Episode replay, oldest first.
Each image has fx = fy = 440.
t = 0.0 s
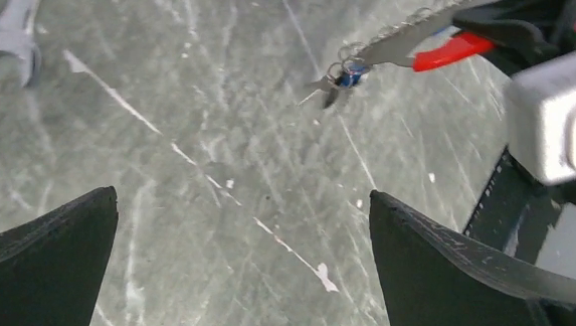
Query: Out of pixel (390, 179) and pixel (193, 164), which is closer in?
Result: pixel (193, 164)
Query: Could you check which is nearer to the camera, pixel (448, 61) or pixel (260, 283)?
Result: pixel (448, 61)
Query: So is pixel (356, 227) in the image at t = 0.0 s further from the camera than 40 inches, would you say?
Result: no
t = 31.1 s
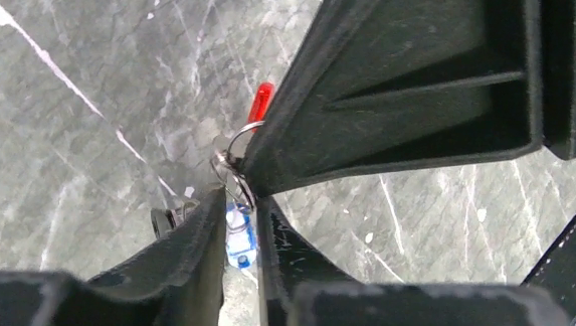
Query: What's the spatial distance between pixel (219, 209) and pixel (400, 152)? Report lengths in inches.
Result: 2
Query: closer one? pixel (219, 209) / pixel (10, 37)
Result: pixel (219, 209)
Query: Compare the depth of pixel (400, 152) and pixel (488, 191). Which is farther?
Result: pixel (488, 191)
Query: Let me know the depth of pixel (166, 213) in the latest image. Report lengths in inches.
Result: 11
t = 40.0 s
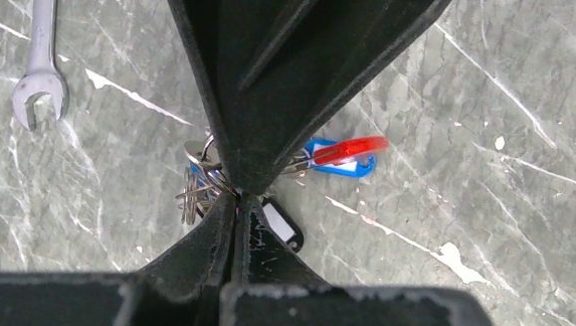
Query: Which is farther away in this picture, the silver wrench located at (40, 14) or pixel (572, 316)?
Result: silver wrench located at (40, 14)
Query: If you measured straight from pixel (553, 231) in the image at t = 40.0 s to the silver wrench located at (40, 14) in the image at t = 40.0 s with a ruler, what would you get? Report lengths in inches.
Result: 16
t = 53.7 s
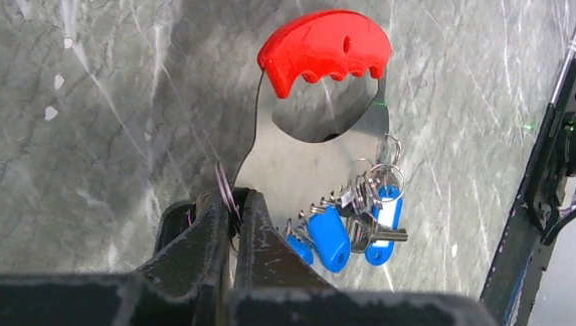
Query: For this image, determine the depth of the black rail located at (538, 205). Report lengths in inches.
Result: 18
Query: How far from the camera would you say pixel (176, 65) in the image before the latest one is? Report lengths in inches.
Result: 13
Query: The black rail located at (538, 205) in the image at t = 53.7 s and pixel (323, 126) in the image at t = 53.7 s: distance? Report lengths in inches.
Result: 13
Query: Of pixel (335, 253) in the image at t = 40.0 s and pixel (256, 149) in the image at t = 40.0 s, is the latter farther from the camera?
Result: no
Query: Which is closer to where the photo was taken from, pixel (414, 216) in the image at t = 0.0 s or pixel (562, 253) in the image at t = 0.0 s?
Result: pixel (414, 216) in the image at t = 0.0 s
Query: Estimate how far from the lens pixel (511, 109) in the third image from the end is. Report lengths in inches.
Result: 5
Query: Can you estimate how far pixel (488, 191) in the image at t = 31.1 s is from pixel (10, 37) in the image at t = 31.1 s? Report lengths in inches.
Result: 15
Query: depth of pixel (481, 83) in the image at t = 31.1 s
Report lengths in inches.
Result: 4
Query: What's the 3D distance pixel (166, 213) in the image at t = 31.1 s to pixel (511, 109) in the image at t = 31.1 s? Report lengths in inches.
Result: 9
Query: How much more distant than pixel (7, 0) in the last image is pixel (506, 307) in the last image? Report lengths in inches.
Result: 12
